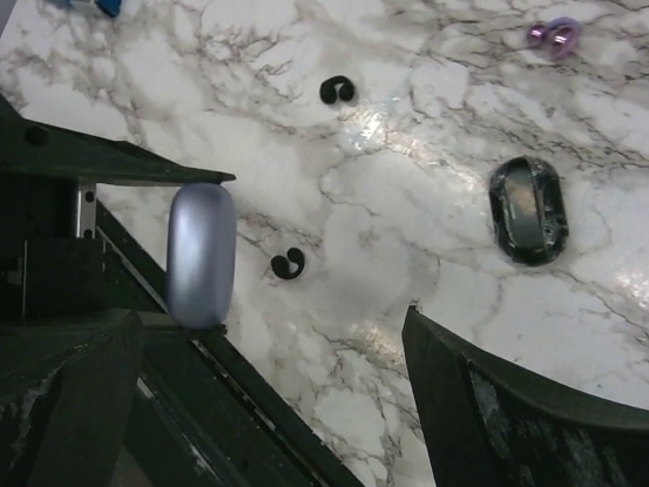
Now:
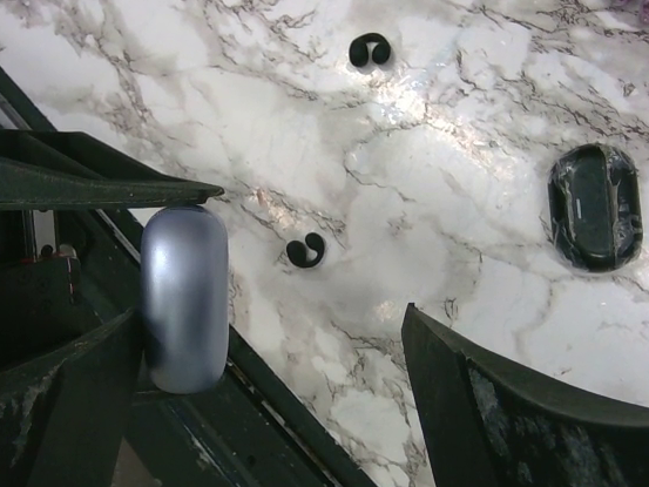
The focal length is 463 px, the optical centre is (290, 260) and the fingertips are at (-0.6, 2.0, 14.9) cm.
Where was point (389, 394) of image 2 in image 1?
[365, 391]
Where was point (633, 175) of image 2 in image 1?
[555, 180]
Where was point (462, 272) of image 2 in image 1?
[424, 275]
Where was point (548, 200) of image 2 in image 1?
[490, 206]
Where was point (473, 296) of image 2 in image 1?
[434, 296]
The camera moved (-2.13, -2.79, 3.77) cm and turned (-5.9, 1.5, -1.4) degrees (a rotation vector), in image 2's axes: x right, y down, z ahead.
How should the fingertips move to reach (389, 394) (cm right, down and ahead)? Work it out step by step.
Same point in image 1: (365, 391)
Lens distortion: small
Corrected for the turn = (365, 391) rotated by (5.9, -1.5, 1.4) degrees = (348, 342)
Shift in y = 342 − 394 = -52 px
Pixels from centre = 342 − 260 = 82 px
Depth = (focal length × move down − pixels from centre × move ahead) ÷ shift = (463 × (-2.79) − 82 × 3.77) ÷ (-52) = (-1291.77 − 309.14) ÷ (-52) = -1600.91 ÷ (-52) = 30.8 cm
Right of the camera = (x − centre x) × depth ÷ focal length = (389 − 290) × 30.8 ÷ 463 = 6.6 cm
Down from the camera = (y − centre y) × depth ÷ focal length = (394 − 260) × 30.8 ÷ 463 = 8.9 cm
Offset = (right, down, depth) − fingertips = (6.6, 8.9, 30.8) − (-0.6, 2.0, 14.9) = (7.2, 6.9, 15.9) cm
Between the fingers? no
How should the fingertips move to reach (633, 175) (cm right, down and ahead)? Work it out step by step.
Same point in image 1: (555, 180)
Lens distortion: small
Corrected for the turn = (555, 180) rotated by (5.9, -1.5, 1.4) degrees = (547, 138)
Shift in x = 547 − 633 = -86 px
Pixels from centre = 547 − 290 = 257 px
Depth = (focal length × move right − pixels from centre × move ahead) ÷ shift = (463 × (-2.13) − 257 × 3.77) ÷ (-86) = (-986.19 − 968.89) ÷ (-86) = -1955.08 ÷ (-86) = 22.7 cm
Right of the camera ≈ 17.1 cm
Down from the camera ≈ -4.3 cm
Offset = (right, down, depth) − fingertips = (17.1, -4.3, 22.7) − (-0.6, 2.0, 14.9) = (17.7, -6.3, 7.8) cm
Between the fingers? no
